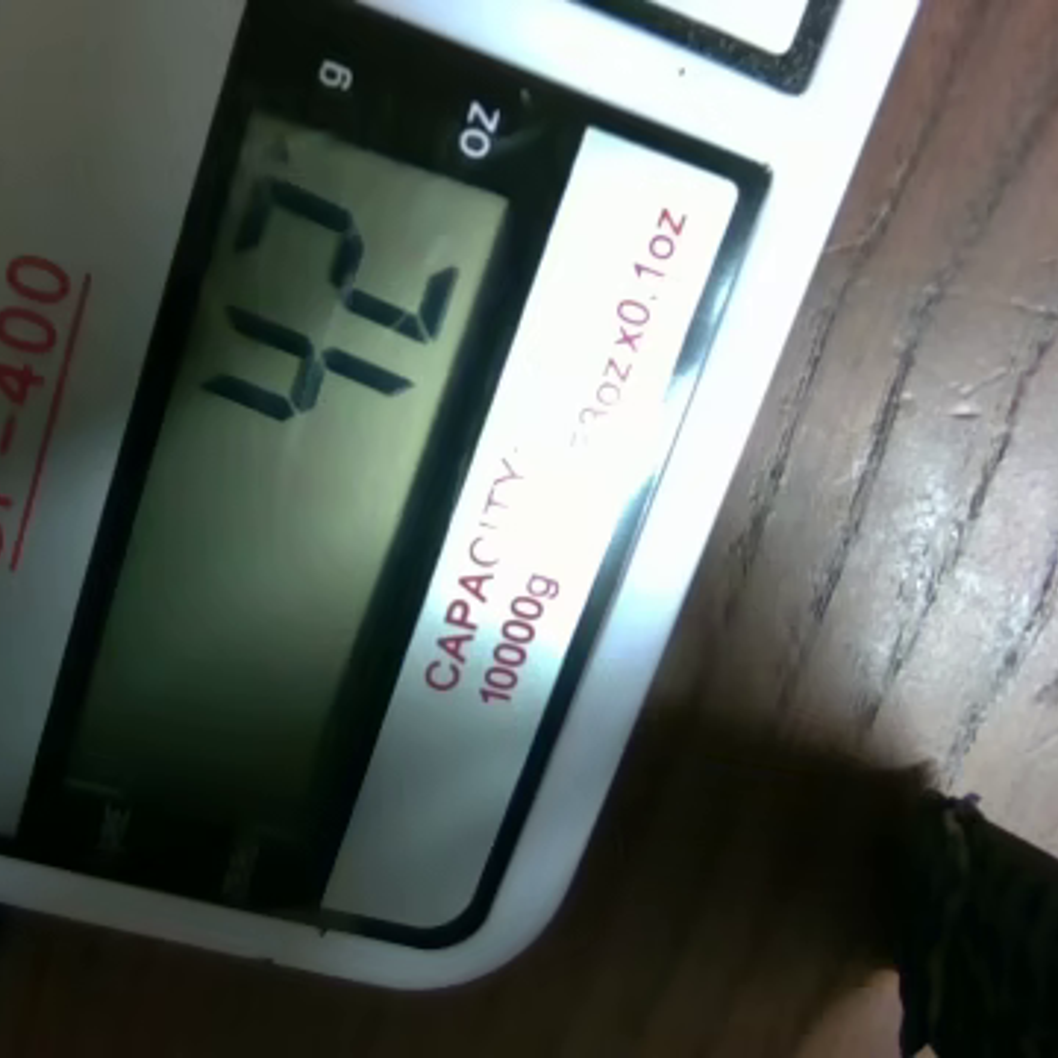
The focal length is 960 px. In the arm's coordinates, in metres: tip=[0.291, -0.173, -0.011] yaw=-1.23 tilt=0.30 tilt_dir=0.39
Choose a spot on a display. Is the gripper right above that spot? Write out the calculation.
Display: at (360, 236)
Going straight down, the gripper lands at: (442, 868)
Offset right in the picture ≈ -0.007 m
Offset up in the picture ≈ 0.059 m
Picture right, in the arm's axes = (cos(yaw), sin(yaw)) = (cos(-1.23), sin(-1.23)) = (0.334, -0.942)
Picture up, in the arm's axes = (-sin(yaw), cos(yaw)) = (0.942, 0.334)
Move = offset right × picture right + offset up × picture up = -0.007 × (0.334, -0.942) + 0.059 × (0.942, 0.334) = (0.053, 0.026) m
Goal = tip + move = (0.291, -0.173) + (0.053, 0.026) = (0.344, -0.147) m
Distance to move = √(0.053² + 0.026²) = 0.059 m
Lined up (within 0.02 m)? 0.059 ≥ 0.02, so no
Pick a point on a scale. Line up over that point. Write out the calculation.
Scale: at (142, 357)
Going straight down, the gripper lands at: (442, 868)
Offset right in the picture ≈ -0.022 m
Offset up in the picture ≈ 0.050 m
Picture right, in the arm's axes = (cos(yaw), sin(yaw)) = (cos(-1.23), sin(-1.23)) = (0.334, -0.942)
Picture up, in the arm's axes = (-sin(yaw), cos(yaw)) = (0.942, 0.334)
Move = offset right × picture right + offset up × picture up = -0.022 × (0.334, -0.942) + 0.050 × (0.942, 0.334) = (0.040, 0.037) m
Goal = tip + move = (0.291, -0.173) + (0.040, 0.037) = (0.331, -0.136) m
Distance to move = √(0.040² + 0.037²) = 0.054 m
Lined up to begin with (within 0.02 m)? 0.054 ≥ 0.02, so no
